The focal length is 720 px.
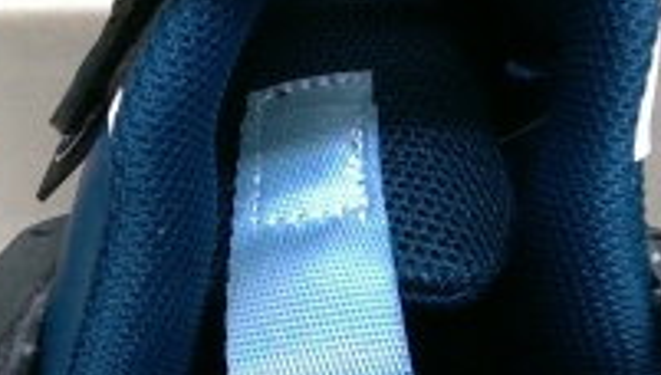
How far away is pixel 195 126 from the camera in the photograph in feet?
0.231

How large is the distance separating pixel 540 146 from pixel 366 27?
0.080 ft

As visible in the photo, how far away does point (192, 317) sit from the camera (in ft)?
0.230

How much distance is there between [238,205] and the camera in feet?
0.252

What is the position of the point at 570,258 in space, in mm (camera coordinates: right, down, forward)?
(24, 7, 74)

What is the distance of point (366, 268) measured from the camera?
0.235 feet

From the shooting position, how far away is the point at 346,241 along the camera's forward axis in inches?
2.87

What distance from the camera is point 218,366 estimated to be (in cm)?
7.5

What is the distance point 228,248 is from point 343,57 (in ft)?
0.087

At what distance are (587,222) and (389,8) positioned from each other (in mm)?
34

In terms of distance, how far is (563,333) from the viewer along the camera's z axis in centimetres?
7.3

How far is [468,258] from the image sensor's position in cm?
7.6

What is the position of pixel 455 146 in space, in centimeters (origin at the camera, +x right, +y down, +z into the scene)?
(1.4, -0.4, 8.0)

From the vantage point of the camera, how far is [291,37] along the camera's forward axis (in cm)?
8.6

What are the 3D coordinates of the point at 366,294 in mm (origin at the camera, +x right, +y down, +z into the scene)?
(3, 11, 71)

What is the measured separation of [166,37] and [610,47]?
44mm
